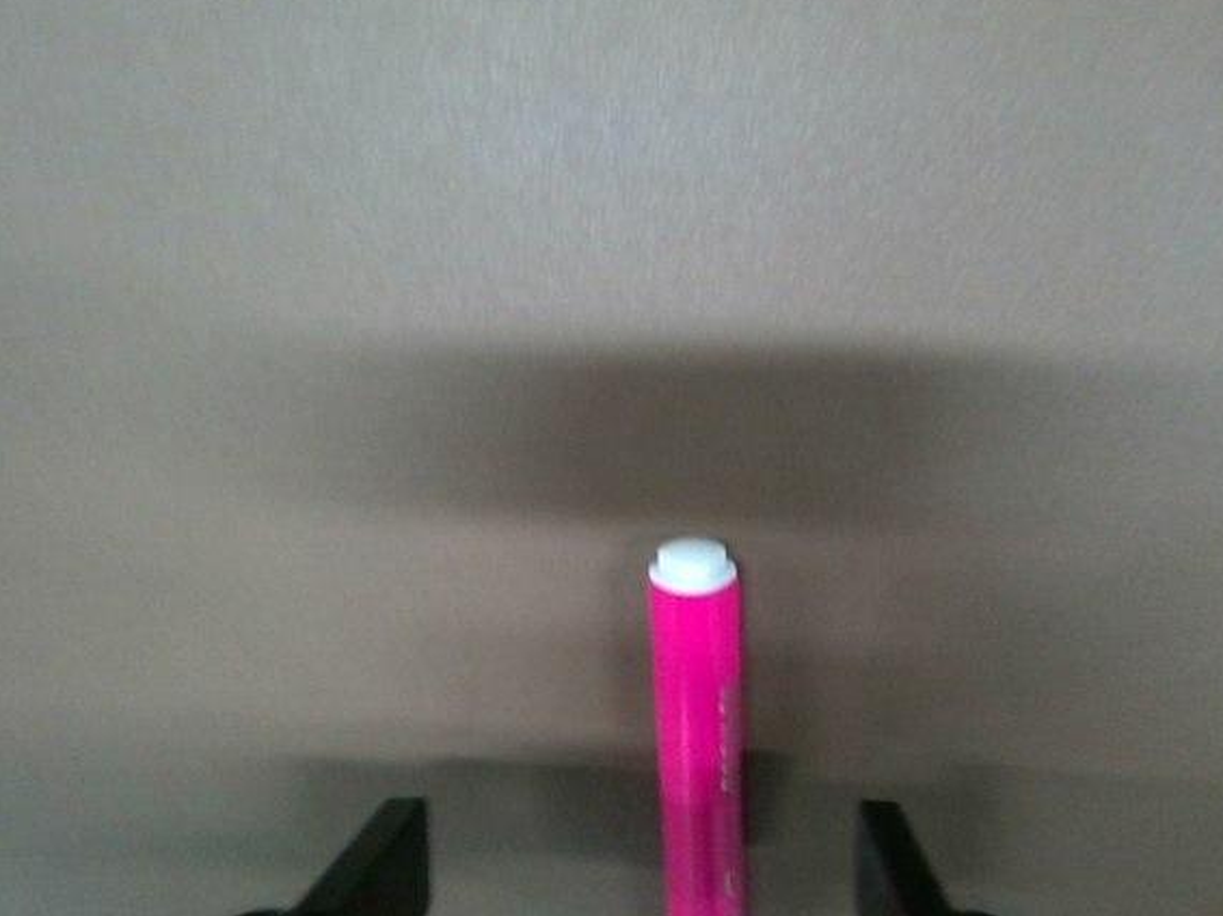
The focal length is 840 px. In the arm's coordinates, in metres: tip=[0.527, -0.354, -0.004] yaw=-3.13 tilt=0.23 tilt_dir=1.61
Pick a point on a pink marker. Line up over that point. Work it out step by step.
Pink marker: at (701, 791)
Where the gripper would land: (644, 820)
Gap right in the image ~ 0.011 m
Gap up in the image ~ 0.014 m
Image right, in the arm's axes = (cos(yaw), sin(yaw)) = (cos(-3.13), sin(-3.13)) = (-1.000, -0.012)
Image up, in the arm's axes = (-sin(yaw), cos(yaw)) = (0.012, -1.000)
Move = gap right * image right + gap up * image up = 0.011 * (-1.000, -0.012) + 0.014 * (0.012, -1.000) = (-0.011, -0.014) m
New position = tip + move = (0.527, -0.354) + (-0.011, -0.014) = (0.516, -0.368) m
Distance to move = sqrt((-0.011)**2 + (-0.014)**2) = 0.018 m
Lined up before the move (within 0.02 m)? 0.018 < 0.02, so yes
